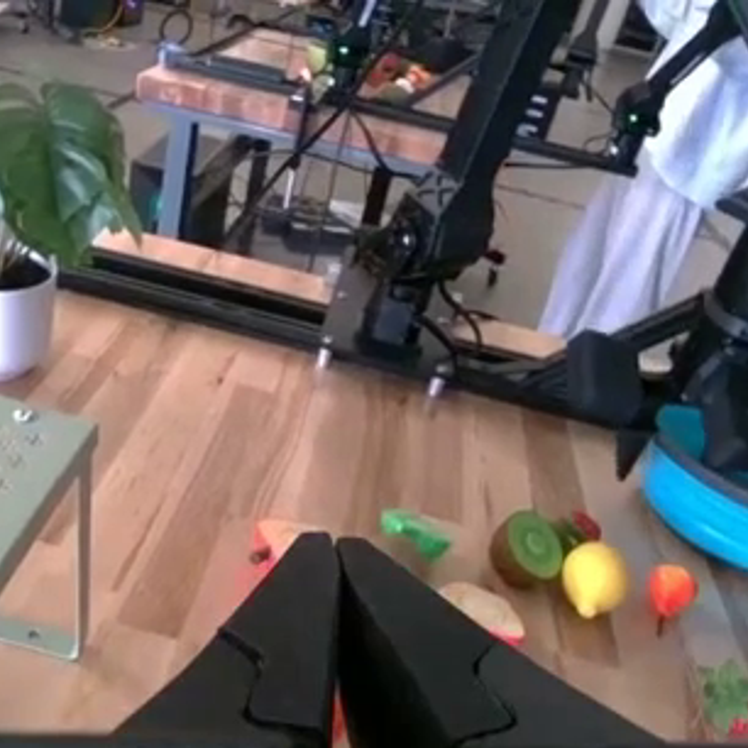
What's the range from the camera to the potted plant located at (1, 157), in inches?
19.2 inches
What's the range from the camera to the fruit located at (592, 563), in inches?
20.2 inches
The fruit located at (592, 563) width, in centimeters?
4.1 centimeters
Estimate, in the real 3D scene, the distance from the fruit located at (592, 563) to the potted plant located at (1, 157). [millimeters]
456 millimeters
